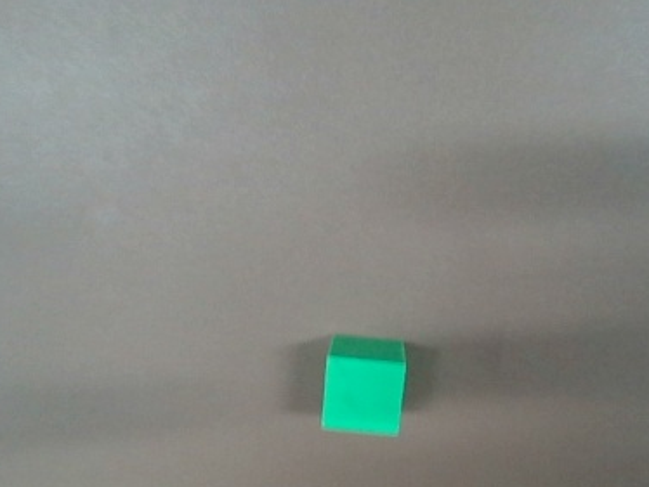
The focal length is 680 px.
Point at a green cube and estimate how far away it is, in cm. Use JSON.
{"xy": [363, 382], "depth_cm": 29.3}
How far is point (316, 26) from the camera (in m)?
0.27
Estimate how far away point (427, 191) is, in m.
0.29
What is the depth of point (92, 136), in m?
0.28
